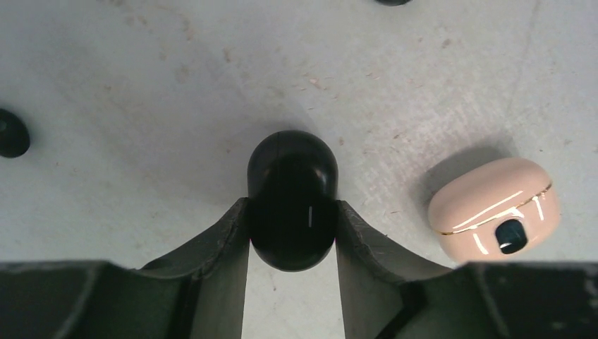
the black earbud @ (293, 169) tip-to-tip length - 2.5 inches
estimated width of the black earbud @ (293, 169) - 1.5 inches
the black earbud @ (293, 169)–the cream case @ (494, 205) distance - 3.4 inches
